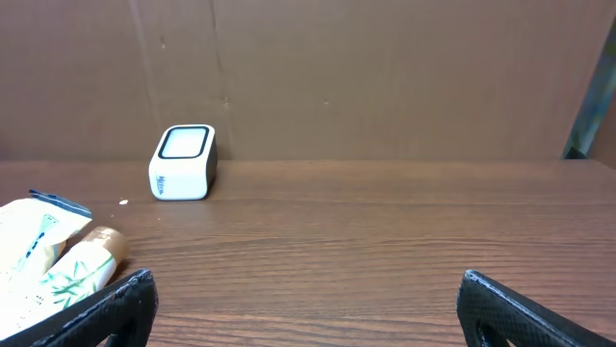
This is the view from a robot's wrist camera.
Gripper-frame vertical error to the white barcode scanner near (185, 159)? Down: 4.5 inches.
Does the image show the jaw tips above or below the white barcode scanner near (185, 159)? Below.
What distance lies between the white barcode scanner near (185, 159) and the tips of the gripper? Approximately 17.4 inches.
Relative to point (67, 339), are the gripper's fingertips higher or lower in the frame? Higher.
